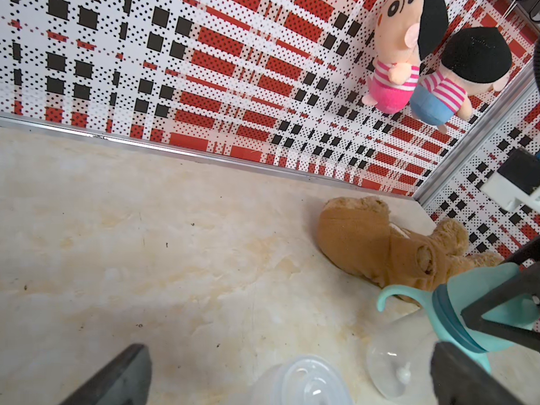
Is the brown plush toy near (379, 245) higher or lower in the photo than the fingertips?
higher
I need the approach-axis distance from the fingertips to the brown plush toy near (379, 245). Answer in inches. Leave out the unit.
11.3
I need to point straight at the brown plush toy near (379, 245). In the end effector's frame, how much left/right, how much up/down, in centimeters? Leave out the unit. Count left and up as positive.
(-13.1, -17.3)
